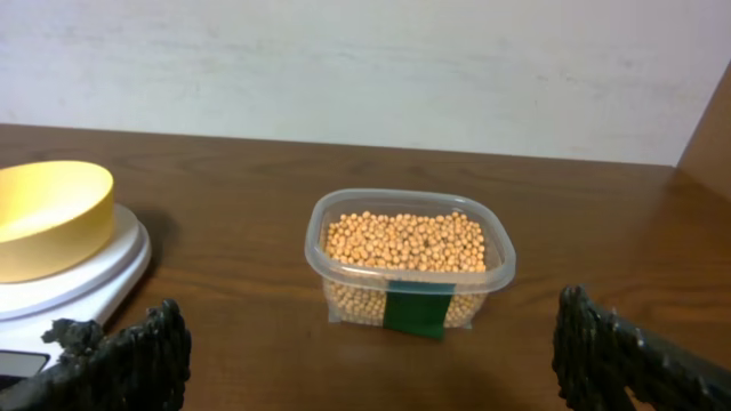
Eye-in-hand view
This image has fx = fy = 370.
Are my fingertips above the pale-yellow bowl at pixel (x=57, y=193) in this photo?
Nope.

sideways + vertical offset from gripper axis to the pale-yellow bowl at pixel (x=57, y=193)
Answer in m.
Go 0.275 m left and 0.058 m down.

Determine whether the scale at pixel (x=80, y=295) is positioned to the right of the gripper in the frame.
Nope

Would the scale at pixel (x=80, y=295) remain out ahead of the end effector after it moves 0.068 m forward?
Yep

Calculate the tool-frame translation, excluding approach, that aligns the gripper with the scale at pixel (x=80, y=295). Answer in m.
Move 0.212 m left and 0.106 m down.

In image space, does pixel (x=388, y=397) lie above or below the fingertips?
Pixel (x=388, y=397) appears below the fingertips in the picture.

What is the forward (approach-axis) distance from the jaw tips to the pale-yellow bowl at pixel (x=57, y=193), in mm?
Still 229 mm.

